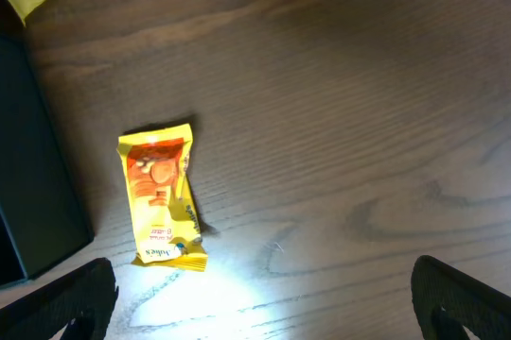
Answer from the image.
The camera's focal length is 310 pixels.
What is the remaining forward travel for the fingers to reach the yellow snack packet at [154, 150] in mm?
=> 160
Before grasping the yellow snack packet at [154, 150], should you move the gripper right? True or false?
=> False.
